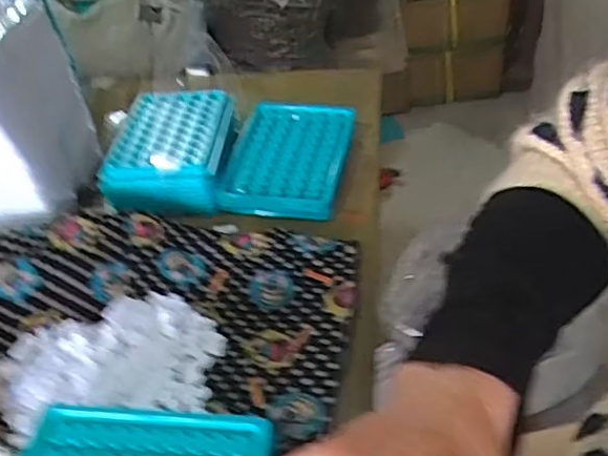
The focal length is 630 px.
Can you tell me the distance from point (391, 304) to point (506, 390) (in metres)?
0.86

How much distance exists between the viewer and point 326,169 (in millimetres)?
535

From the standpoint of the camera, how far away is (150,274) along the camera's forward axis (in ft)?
1.53

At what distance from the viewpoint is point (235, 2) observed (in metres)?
1.74

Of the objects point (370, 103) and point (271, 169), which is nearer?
point (271, 169)

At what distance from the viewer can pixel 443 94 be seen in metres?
2.01

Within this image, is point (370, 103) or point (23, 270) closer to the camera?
point (23, 270)

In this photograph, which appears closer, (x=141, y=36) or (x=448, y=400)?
(x=448, y=400)

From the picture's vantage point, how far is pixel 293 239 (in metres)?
0.49

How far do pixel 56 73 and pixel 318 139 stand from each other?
23.3 cm

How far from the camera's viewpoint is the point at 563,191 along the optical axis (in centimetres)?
34.9

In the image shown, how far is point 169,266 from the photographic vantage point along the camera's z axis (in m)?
0.47

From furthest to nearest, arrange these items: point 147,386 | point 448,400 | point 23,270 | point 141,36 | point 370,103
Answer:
point 141,36 > point 370,103 > point 23,270 > point 147,386 > point 448,400

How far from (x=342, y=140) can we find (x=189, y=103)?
0.15 meters

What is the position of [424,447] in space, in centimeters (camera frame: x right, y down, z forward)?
(4.3, 7.8, 22.8)

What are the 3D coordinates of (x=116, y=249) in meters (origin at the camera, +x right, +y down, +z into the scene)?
(-0.140, 0.016, 0.467)

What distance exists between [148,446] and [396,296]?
2.673 ft

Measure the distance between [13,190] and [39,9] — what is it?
0.500ft

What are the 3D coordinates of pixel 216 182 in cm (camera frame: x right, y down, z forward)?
(-7.2, -3.7, 51.9)

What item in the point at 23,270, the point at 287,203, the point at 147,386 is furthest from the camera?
the point at 287,203

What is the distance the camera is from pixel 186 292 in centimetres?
45.5

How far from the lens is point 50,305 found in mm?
439

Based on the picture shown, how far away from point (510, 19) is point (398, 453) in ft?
6.62
